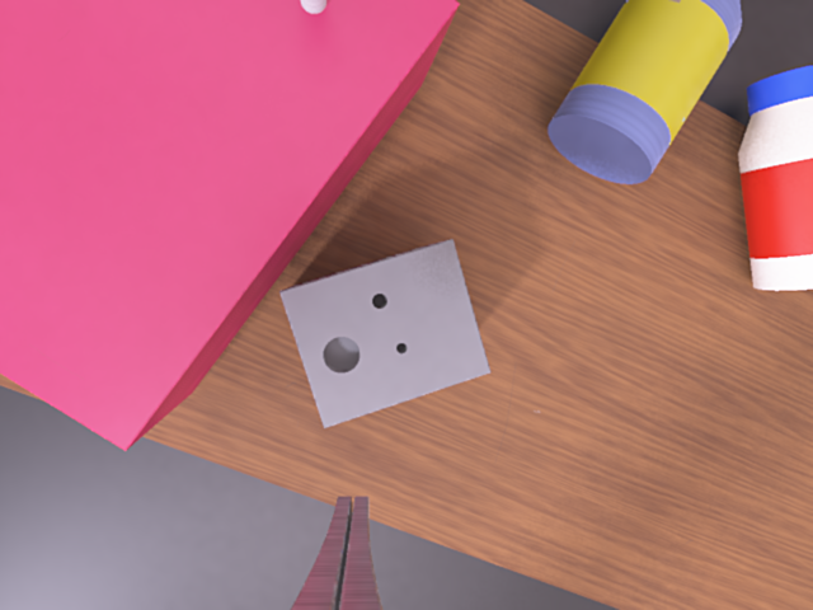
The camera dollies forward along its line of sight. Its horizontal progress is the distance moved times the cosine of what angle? about 81°
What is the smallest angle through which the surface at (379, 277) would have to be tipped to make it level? about 0°
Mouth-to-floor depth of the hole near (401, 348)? about 0.6 centimeters
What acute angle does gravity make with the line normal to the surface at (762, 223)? about 87°
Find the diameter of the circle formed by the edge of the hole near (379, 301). about 0.6 centimeters
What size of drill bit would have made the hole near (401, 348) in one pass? about 0.4 centimeters
